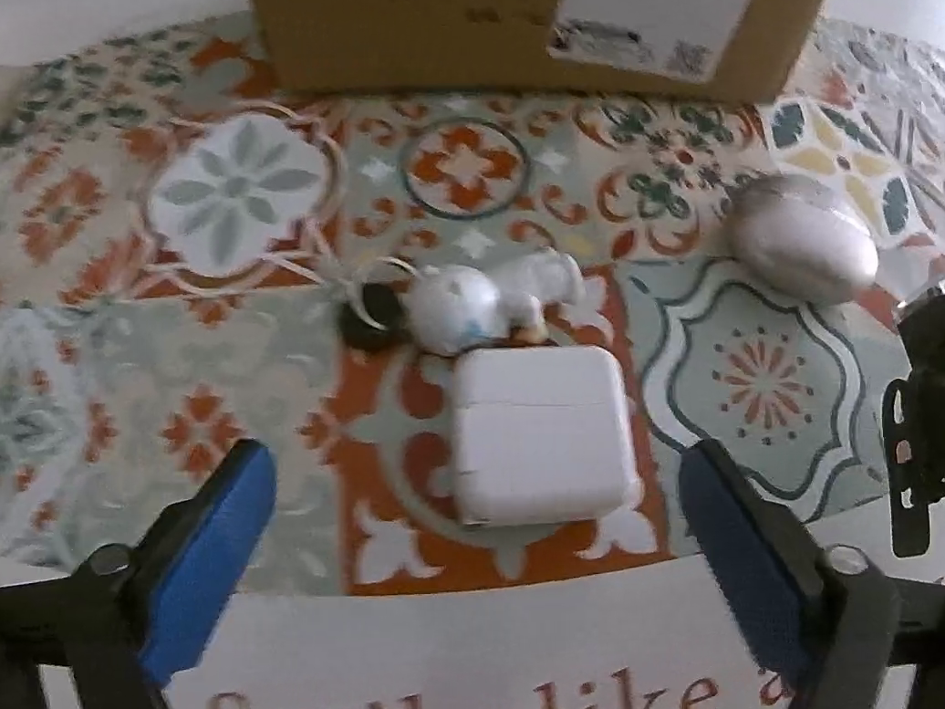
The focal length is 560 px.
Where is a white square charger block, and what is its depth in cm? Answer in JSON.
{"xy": [539, 422], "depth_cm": 13.4}
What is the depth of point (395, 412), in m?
0.16
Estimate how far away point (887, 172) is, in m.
0.22
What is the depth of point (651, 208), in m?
0.20
